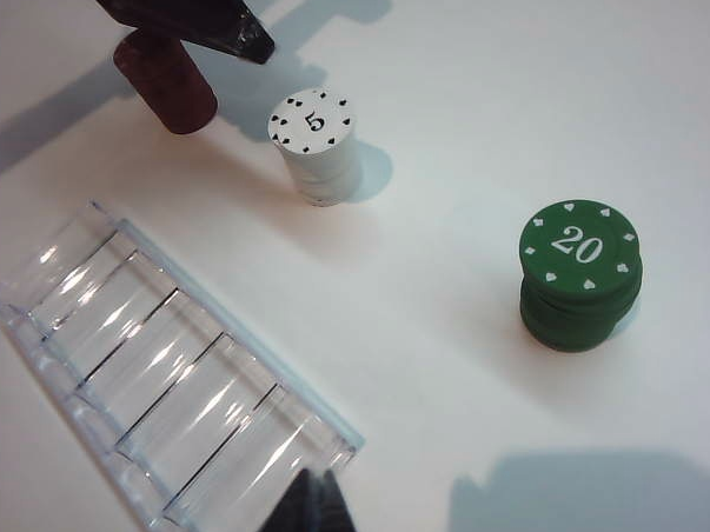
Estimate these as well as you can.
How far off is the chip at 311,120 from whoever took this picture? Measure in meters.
About 0.257 meters
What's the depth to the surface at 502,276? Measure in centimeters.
About 25.0 centimeters
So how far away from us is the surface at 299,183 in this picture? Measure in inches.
About 11.2 inches
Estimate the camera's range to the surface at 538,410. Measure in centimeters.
About 21.8 centimeters
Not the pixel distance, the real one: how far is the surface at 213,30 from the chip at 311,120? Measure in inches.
About 2.3 inches
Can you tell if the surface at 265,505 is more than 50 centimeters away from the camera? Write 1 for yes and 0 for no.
0
